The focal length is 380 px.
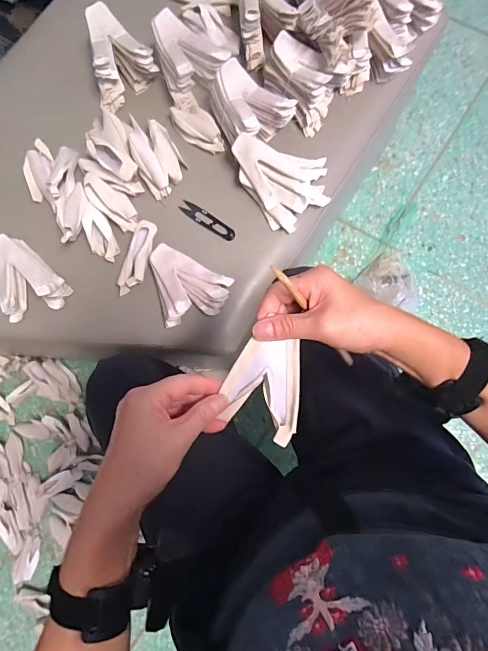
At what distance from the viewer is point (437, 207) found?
988 mm

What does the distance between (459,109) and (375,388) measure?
0.984 m

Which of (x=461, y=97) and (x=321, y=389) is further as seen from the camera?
(x=461, y=97)

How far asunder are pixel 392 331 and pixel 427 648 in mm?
196

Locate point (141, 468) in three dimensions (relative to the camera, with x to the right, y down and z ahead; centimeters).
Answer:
(-7.5, 10.5, 28.0)

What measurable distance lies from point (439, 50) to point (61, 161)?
1098mm

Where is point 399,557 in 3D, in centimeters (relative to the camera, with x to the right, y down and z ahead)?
(10.7, 16.0, 26.3)

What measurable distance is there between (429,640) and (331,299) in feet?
0.710

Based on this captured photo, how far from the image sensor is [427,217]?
98.9 cm

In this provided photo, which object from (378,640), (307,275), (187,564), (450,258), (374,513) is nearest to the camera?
(378,640)

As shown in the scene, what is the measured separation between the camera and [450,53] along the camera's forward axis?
3.532 ft

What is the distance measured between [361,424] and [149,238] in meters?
0.394

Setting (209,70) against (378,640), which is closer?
(378,640)

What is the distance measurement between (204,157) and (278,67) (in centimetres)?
17.0

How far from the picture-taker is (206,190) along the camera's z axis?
603 millimetres

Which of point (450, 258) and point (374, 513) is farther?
point (450, 258)

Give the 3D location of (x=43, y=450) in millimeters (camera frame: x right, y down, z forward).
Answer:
(-456, 283, 865)

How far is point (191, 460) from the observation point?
47.4 centimetres

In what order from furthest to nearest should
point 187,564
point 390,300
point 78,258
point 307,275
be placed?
point 390,300 → point 78,258 → point 187,564 → point 307,275

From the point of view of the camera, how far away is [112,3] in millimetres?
766

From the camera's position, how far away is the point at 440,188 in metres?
0.992

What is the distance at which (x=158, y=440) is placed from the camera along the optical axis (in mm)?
291

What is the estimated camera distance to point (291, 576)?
30.7cm
